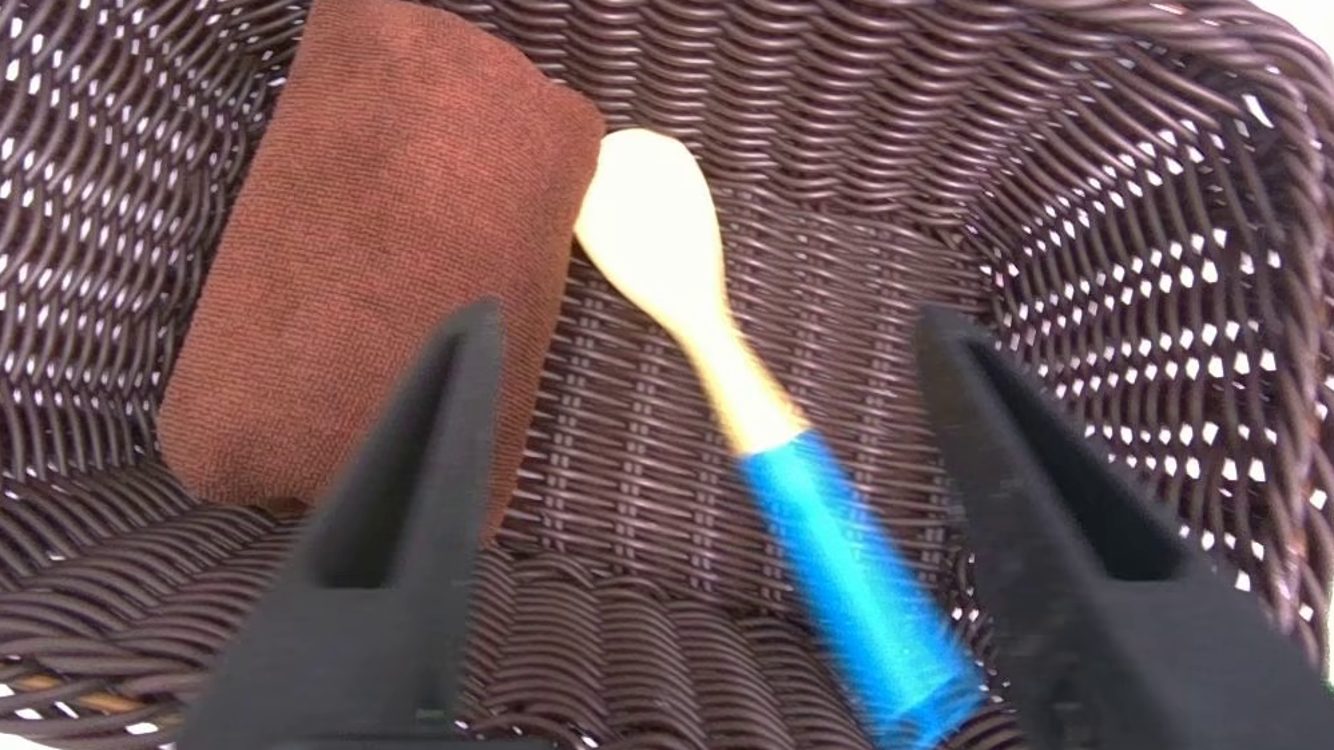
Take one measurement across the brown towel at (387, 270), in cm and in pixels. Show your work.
Physical size: about 7.6 cm
Endpoints: (226, 230), (556, 313)
Size in the image = sqrt((556 - 226)^2 + (313 - 230)^2) = 340 px
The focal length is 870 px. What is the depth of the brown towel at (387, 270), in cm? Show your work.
Distance from the camera = focal length * physical size / size in the image = 870 * 7.6 / 340 = 19.4 cm
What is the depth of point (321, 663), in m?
0.08
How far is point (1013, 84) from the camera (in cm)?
21.9
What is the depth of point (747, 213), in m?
0.27
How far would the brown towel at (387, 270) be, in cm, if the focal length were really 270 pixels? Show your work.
Distance from the camera = focal length * physical size / size in the image = 270 * 7.6 / 340 = 6.0 cm
